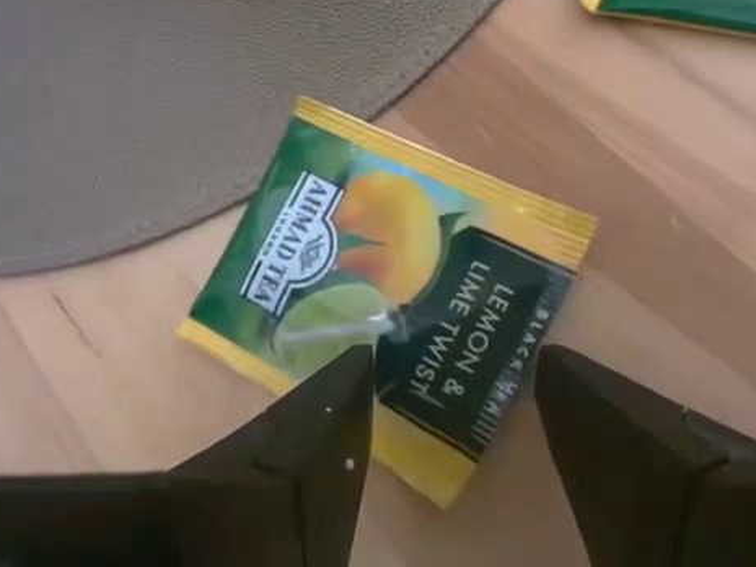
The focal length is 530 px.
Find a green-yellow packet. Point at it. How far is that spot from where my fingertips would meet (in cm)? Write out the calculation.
Where the fingertips would meet: at (467, 368), depth ~ 10.9 cm
Green-yellow packet: at (395, 254), depth ~ 10.8 cm
Ahead = object depth - fingertip depth = 10.8 - 10.9 = -0.1 cm
Right of the fingertips ~ -1.5 cm
Down from the fingertips ~ -2.3 cm
Total distance = sqrt(ahead**2 + right**2 + down**2) = sqrt((-0.1)**2 + (-1.5)**2 + (-2.3)**2) = 2.7 cm
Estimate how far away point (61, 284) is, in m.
0.13
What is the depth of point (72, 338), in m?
0.12
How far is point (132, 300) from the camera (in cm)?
12.2
